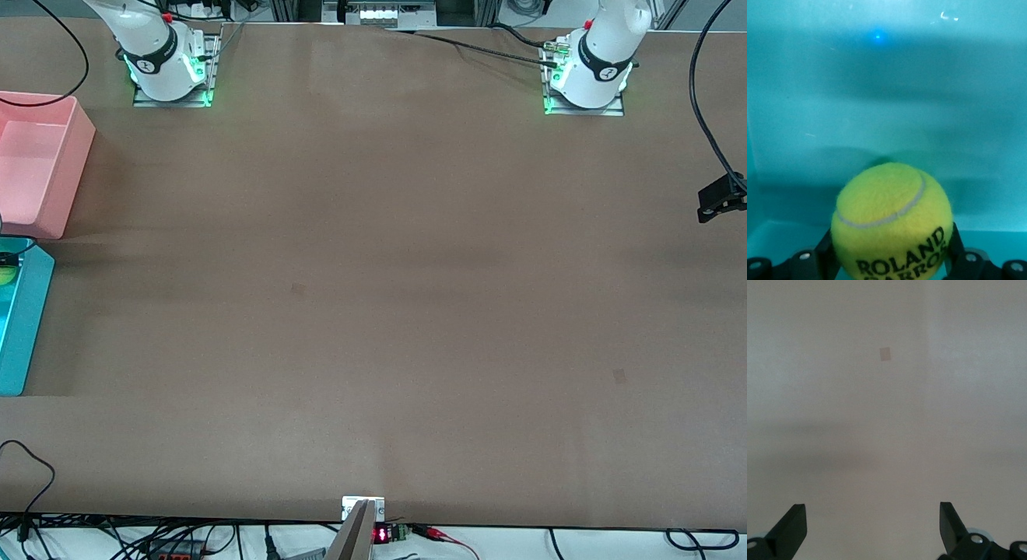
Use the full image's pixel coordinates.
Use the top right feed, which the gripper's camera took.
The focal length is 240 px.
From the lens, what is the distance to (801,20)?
0.13 metres

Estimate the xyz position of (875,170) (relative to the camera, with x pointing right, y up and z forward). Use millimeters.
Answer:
(-6, -18, 142)

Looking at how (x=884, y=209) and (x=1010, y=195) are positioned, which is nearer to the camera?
(x=884, y=209)

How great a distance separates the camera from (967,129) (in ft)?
0.52

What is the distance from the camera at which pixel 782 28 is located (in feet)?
0.44

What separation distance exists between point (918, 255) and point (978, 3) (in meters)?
0.13

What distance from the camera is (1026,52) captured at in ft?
0.45

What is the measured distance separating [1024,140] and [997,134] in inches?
0.84

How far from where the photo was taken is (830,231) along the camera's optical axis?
0.14 meters

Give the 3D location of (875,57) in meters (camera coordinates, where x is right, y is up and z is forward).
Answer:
(-0.006, 0.047, 0.140)

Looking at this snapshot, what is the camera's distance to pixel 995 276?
0.10 m

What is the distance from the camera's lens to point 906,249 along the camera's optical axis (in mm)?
110

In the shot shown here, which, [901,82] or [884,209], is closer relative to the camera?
[884,209]

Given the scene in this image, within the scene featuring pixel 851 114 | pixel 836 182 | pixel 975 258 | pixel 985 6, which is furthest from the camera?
pixel 836 182

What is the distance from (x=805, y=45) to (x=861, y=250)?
0.11 meters

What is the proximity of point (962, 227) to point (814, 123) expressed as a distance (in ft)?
0.47

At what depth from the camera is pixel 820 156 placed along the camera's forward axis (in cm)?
16.7

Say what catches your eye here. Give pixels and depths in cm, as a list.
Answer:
- tennis ball (892, 226): 11.1 cm
